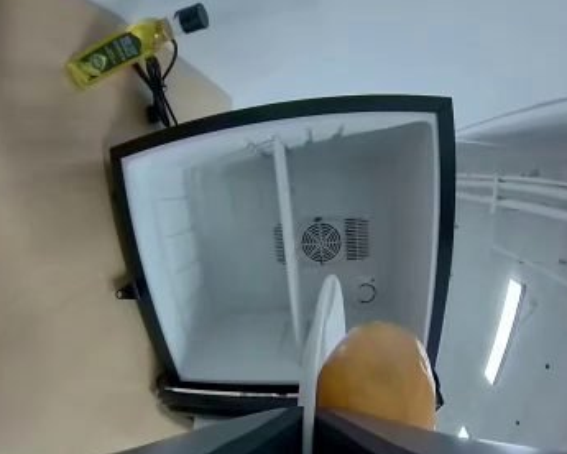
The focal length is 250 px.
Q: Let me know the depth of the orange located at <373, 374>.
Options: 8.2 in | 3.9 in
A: 3.9 in
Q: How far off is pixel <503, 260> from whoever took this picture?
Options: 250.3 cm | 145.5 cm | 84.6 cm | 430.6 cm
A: 250.3 cm
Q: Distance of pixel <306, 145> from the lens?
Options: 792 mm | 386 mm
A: 386 mm
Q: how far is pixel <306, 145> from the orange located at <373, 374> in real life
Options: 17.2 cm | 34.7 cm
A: 34.7 cm
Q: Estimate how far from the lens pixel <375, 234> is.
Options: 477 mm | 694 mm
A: 477 mm
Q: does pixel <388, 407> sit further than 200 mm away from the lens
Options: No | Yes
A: No
